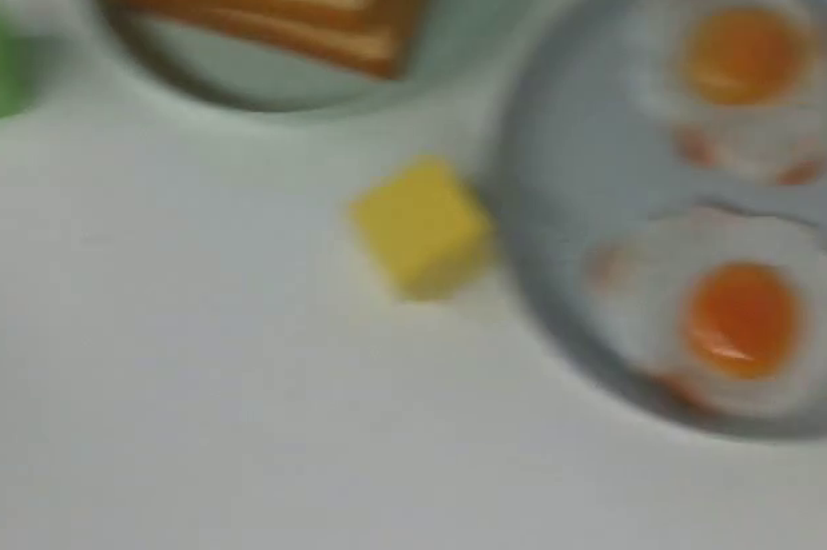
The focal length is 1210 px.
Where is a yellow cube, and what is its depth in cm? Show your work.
Location: (418, 216)
Edges: (390, 178), (463, 284)
Span in pixels = sqrt((463 - 390)**2 + (284 - 178)**2) = 129 px
Physical span ~ 4.3 cm
Depth = focal length * physical span / span in pixels = 1210 * 4.3 / 129 = 40.3 cm
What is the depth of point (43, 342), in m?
0.422
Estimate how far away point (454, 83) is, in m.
0.449
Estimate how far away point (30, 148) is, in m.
0.456
